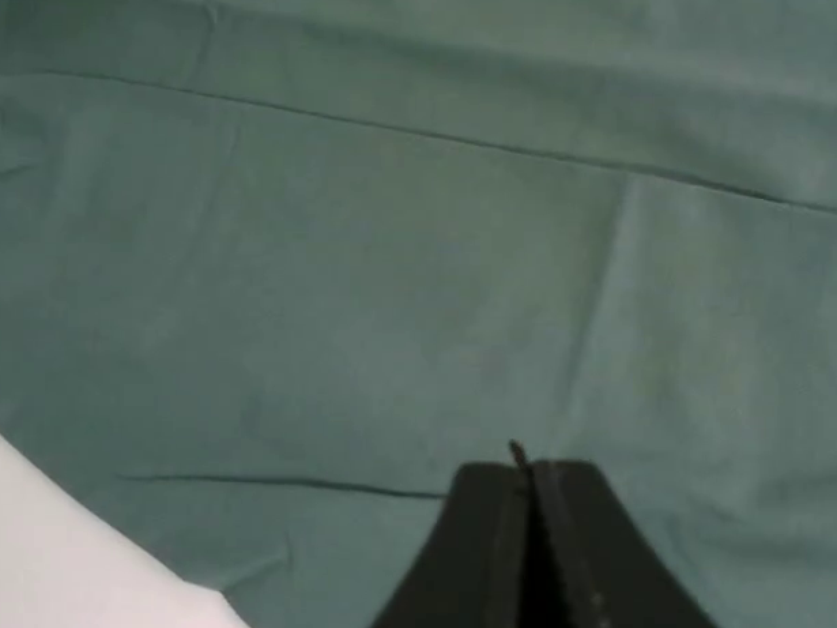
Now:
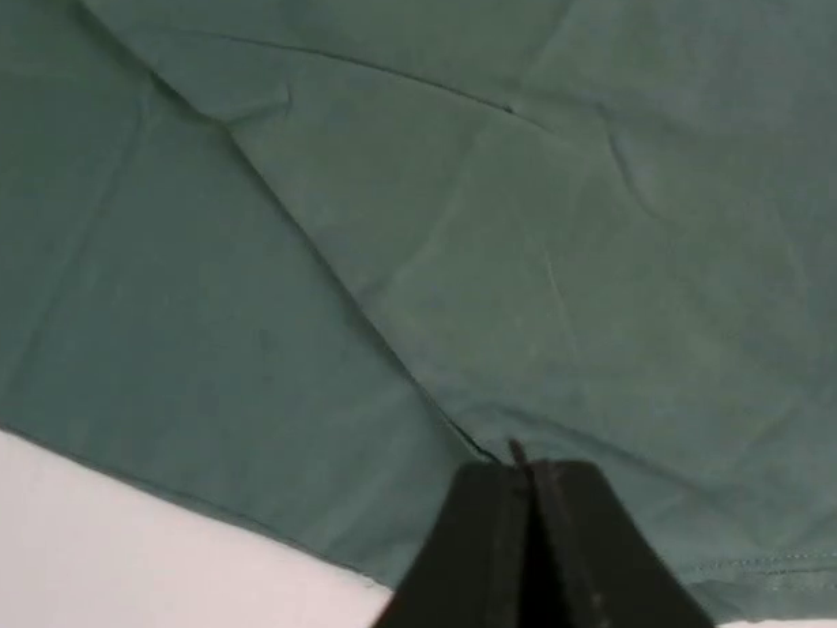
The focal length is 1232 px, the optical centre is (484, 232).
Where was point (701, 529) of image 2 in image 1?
[795, 414]
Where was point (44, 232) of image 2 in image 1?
[120, 142]
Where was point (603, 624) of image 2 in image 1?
on the gripper
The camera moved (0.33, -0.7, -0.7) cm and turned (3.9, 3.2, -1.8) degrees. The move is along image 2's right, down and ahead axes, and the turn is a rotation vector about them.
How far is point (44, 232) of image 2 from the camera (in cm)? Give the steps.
In image 1: (120, 142)
Lens distortion: small
Without the rotation = (120, 142) rotated by (-3.9, -3.2, 1.8) degrees = (47, 213)
Shift in y = 213 - 232 = -19 px
Pixels from centre = 213 - 232 = -19 px
Depth = (focal length * move down - pixels from centre * move ahead) / shift = (1232 * (-0.7) - (-19) * (-0.7)) / (-19) = (-862.4 - 13.3) / (-19) = -875.7 / (-19) = 46.1 cm
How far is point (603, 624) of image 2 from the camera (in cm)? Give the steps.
In image 1: it moves with the camera, so can't triangulate
Estimated depth: about 8.5 cm
